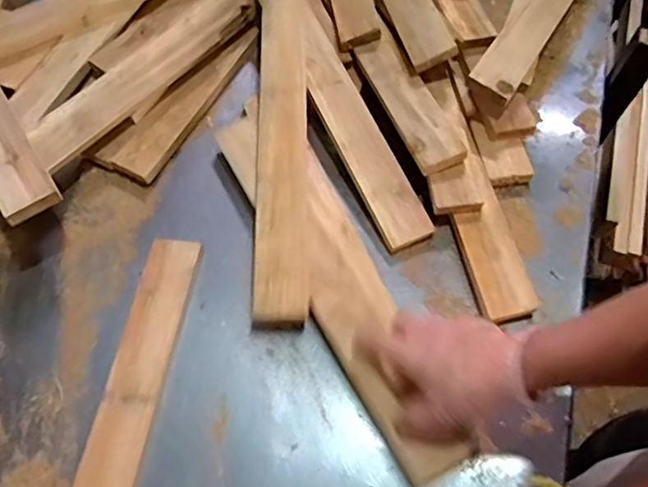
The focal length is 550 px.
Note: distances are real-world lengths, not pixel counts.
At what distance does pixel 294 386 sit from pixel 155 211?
0.971 ft

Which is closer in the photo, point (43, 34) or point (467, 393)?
point (467, 393)

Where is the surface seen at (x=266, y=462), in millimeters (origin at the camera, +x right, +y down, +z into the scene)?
(-60, 226, 592)

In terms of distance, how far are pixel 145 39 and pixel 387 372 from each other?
23.61 inches

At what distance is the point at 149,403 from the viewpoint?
1.983 feet

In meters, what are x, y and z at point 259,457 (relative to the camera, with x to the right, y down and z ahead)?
(-0.068, 0.222, 0.594)

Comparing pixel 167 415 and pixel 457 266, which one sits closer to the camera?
pixel 167 415

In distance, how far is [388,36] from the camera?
793 millimetres

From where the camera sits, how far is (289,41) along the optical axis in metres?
0.761

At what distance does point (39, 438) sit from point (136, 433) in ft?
0.368

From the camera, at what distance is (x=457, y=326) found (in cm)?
54.0

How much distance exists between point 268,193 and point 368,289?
16.5 centimetres

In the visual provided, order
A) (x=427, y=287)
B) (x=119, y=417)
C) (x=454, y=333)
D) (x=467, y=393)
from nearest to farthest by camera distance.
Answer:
(x=467, y=393)
(x=454, y=333)
(x=119, y=417)
(x=427, y=287)

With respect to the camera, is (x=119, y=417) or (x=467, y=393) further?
(x=119, y=417)

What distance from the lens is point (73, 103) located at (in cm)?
73.7

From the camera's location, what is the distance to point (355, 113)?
75.4 cm

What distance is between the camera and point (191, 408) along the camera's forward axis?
60.8 centimetres

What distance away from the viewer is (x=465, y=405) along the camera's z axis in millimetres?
484

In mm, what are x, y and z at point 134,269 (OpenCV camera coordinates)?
(-234, 31, 684)

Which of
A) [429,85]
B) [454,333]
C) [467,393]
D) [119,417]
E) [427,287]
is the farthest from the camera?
[429,85]

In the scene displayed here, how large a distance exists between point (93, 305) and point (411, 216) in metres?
0.397

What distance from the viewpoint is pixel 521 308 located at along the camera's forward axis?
63.8 centimetres

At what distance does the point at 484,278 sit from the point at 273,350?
26.2 centimetres
